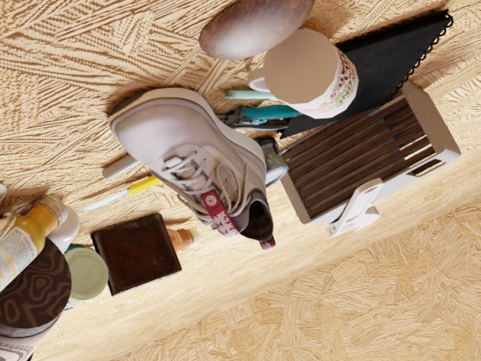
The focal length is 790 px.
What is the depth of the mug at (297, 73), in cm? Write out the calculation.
Endpoints: (266, 51), (355, 97)
Physical size ≈ 10.2 cm
Size in pixels = √((355 − 266)² + (97 − 51)²) = 100 px
Depth = focal length × physical size / size in pixels = 790 × 10.2 / 100 = 80.6 cm
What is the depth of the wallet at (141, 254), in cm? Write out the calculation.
Endpoints: (97, 252), (166, 228)
Physical size ≈ 11.1 cm
Size in pixels = √((166 − 97)² + (252 − 228)²) = 73 px
Depth = focal length × physical size / size in pixels = 790 × 11.1 / 73 = 120.1 cm
